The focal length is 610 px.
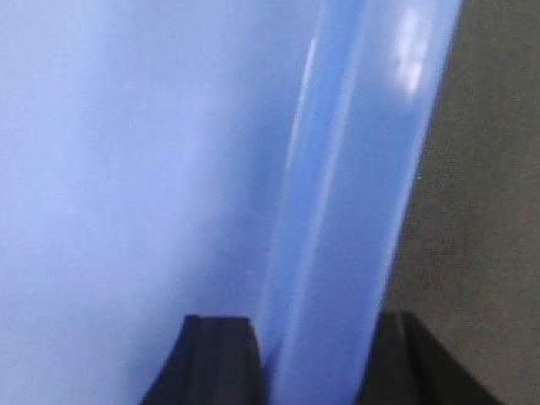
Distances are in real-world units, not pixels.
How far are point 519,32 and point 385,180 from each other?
1.071 feet

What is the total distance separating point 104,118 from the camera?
147mm

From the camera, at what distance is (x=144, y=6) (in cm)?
14.3

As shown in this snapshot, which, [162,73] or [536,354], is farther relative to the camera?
[536,354]

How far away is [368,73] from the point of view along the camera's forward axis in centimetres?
9.7

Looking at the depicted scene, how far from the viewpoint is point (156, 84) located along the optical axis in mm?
146

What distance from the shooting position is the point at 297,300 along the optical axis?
3.83 inches

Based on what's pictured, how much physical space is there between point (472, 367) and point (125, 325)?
0.25 metres

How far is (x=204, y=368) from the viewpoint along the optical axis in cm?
9.3

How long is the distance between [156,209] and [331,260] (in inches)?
2.63

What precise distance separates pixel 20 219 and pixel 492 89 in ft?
1.00

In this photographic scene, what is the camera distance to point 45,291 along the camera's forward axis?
15.5cm

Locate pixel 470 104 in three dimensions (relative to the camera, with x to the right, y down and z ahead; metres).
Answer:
(0.122, -0.060, 0.370)

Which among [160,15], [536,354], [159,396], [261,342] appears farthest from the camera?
[536,354]

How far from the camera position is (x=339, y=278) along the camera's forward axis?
97 millimetres

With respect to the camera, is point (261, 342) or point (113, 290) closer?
point (261, 342)

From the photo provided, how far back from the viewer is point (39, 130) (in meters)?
0.15

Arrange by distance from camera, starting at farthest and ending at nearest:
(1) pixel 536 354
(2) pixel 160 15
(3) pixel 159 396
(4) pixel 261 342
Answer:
(1) pixel 536 354 > (2) pixel 160 15 > (4) pixel 261 342 > (3) pixel 159 396

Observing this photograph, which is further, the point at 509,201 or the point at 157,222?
the point at 509,201

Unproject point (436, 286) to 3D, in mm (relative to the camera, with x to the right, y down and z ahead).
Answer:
(97, 49, 357)

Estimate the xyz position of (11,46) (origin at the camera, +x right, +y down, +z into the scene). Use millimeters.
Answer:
(-59, -36, 142)

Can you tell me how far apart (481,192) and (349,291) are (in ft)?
0.95

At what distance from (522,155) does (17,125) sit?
0.30m
